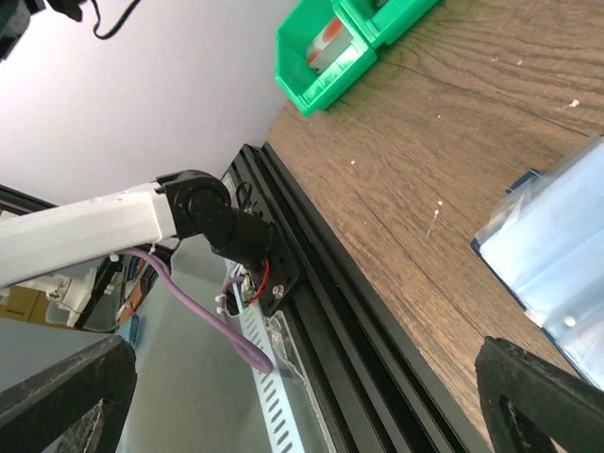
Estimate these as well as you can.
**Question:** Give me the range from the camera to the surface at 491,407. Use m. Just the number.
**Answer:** 0.087

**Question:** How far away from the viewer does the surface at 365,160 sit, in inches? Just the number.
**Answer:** 15.8

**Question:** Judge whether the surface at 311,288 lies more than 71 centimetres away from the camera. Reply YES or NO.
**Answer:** NO.

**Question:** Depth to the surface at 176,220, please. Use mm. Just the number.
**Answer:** 386

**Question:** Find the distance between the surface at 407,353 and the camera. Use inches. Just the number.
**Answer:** 10.8

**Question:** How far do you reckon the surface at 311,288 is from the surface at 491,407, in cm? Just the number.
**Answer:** 30.6

